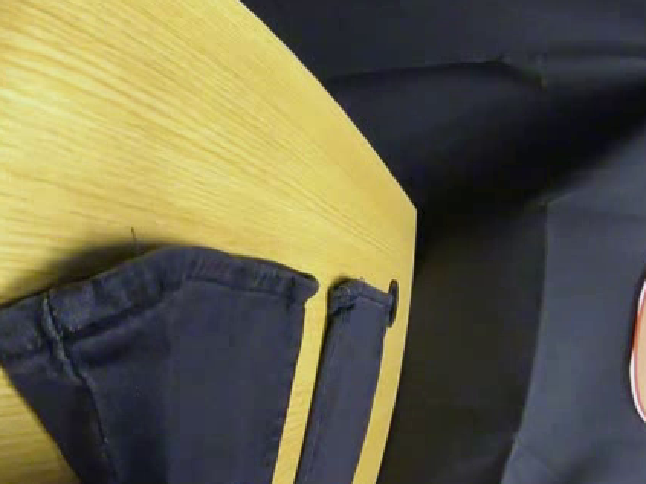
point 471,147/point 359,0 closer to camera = Point 359,0.
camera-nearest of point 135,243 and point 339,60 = Point 135,243.
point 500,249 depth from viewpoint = 24.9 in.
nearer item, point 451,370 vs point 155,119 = Point 155,119.
